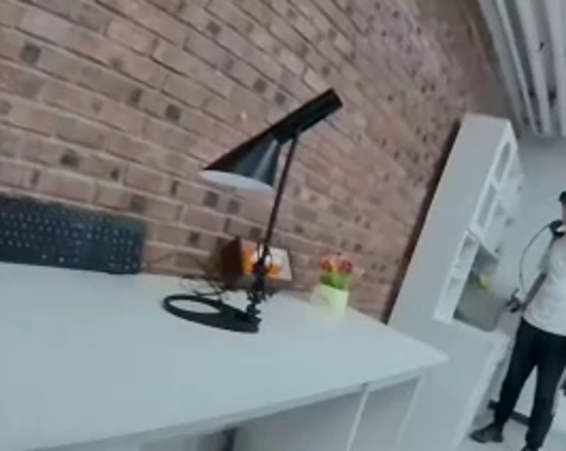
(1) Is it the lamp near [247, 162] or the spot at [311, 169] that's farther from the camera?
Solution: The spot at [311, 169].
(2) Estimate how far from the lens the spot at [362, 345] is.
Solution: 78.2 cm, roughly.
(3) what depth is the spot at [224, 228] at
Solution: Close to 103.9 cm.
